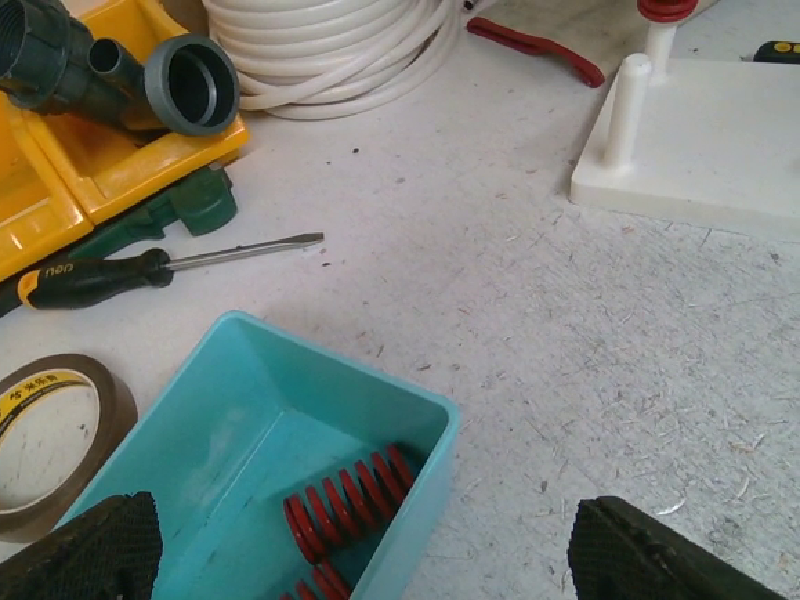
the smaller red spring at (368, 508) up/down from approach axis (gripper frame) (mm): down by 78
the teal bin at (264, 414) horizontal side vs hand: left
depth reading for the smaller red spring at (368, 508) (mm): 209
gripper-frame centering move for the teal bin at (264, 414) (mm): left by 52 / down by 74
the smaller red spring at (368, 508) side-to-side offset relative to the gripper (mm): left by 1
